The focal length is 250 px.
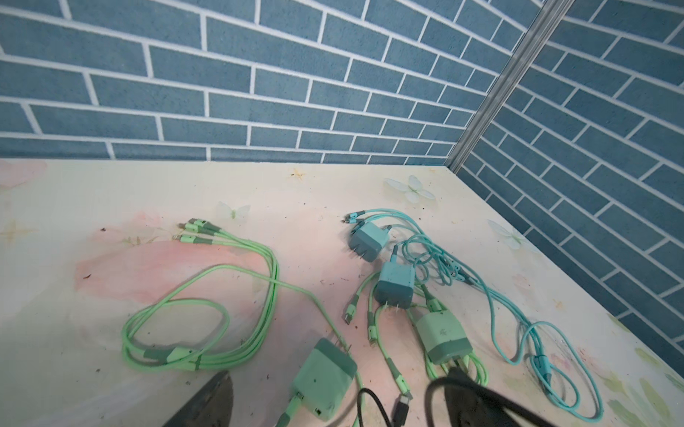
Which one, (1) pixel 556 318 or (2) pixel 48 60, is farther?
(1) pixel 556 318

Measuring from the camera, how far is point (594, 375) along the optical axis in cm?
32.9

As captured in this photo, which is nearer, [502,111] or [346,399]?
[346,399]

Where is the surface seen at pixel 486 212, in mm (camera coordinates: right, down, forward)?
(334, 3, 584)

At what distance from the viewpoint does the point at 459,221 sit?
51.3cm

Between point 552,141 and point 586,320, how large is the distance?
35.4 centimetres

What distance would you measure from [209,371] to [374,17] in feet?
1.577

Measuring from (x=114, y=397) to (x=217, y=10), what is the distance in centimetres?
38.4

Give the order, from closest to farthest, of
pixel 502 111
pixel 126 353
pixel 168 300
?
pixel 126 353
pixel 168 300
pixel 502 111

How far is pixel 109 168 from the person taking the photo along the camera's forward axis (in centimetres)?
31.8

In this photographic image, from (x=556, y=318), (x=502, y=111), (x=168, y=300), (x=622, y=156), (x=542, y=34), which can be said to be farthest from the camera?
(x=502, y=111)

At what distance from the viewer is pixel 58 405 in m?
0.153

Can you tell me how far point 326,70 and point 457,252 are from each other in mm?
362

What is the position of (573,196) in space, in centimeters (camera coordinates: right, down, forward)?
(49.1, -3.0, 54.4)

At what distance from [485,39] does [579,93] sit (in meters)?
0.214

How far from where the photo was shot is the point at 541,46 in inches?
22.83

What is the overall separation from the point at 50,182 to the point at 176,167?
0.413 ft

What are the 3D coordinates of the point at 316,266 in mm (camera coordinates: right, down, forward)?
(-33, 65, 310)

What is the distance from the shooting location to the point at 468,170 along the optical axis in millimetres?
738

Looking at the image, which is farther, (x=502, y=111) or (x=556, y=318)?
(x=502, y=111)

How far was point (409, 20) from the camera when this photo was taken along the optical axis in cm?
43.6

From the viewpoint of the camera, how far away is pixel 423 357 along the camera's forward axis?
0.266 metres

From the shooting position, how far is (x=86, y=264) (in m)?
0.226
